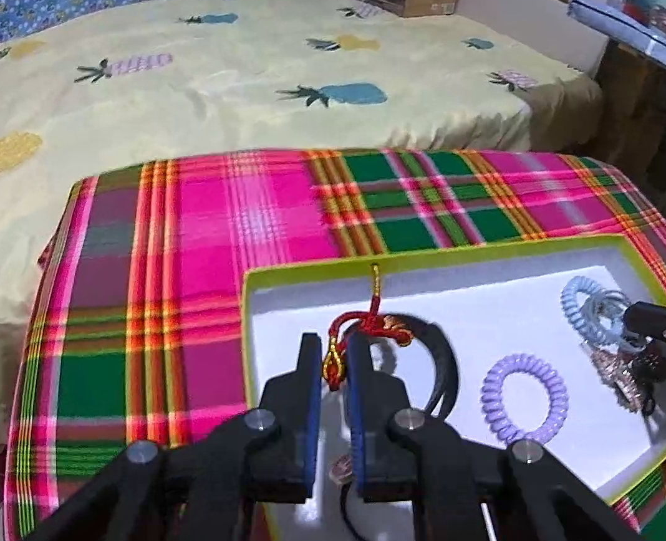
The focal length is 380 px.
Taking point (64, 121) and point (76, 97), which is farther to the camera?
point (76, 97)

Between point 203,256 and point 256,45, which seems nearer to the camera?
point 203,256

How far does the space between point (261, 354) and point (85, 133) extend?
1.433 feet

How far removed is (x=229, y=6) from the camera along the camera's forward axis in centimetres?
90.2

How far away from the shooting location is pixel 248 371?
0.476 ft

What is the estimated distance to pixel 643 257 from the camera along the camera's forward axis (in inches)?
10.67

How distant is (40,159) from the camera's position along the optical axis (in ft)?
1.20

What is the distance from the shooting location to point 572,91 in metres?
0.79

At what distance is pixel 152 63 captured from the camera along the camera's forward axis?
0.59 m

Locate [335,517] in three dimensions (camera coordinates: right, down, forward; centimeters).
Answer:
(0.1, 10.1, 13.3)

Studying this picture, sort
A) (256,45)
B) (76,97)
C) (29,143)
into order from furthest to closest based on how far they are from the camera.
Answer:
(256,45)
(76,97)
(29,143)

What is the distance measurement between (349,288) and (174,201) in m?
0.13

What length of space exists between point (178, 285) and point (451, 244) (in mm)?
174

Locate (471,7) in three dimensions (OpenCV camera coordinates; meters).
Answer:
(0.527, -0.976, 1.121)

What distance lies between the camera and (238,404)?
6.38 inches

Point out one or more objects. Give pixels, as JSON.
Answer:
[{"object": "red knotted cord", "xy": [369, 325]}]

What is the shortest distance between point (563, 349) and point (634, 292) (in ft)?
0.33

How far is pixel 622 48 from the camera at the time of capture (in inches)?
30.20
